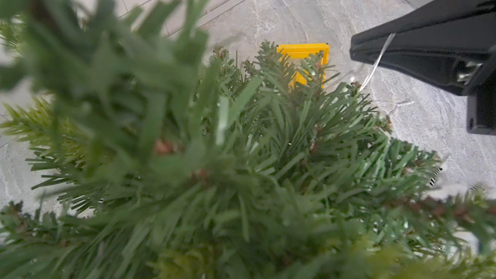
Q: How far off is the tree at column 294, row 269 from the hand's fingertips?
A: The tree at column 294, row 269 is 36 millimetres away.
